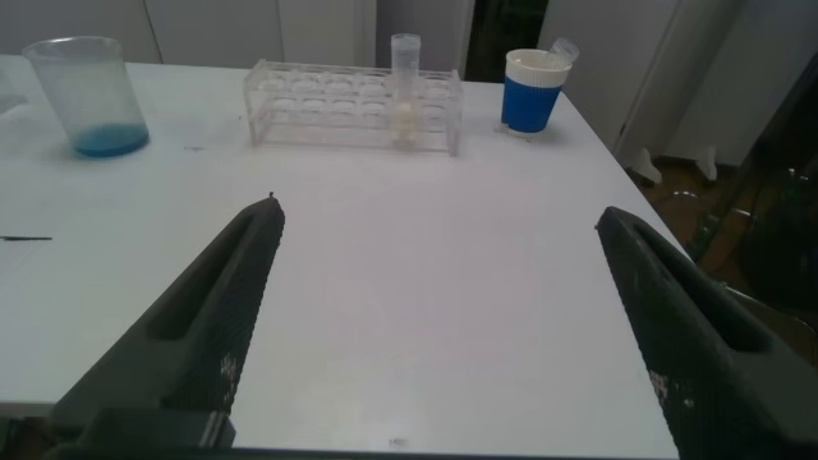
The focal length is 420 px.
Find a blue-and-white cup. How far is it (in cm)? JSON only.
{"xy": [538, 68], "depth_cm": 51.4}
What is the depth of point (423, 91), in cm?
49.2
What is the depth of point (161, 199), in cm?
39.3
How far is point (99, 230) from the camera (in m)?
0.356
